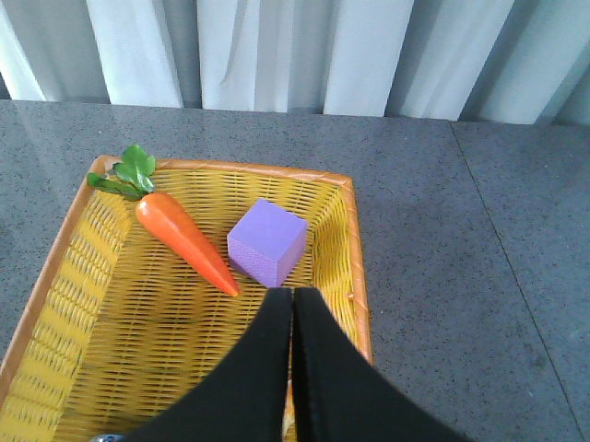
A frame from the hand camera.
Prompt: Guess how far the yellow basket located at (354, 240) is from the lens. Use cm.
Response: 46.3 cm

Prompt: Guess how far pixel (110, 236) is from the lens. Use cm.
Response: 47.9 cm

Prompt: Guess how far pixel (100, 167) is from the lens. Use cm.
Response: 48.0 cm

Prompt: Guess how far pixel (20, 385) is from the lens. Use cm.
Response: 34.8 cm

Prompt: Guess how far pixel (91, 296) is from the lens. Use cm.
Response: 43.9 cm

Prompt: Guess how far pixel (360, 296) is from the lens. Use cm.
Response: 42.0 cm

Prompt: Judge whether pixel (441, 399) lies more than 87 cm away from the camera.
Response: no

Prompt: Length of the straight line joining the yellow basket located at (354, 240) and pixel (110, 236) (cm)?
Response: 25.5 cm

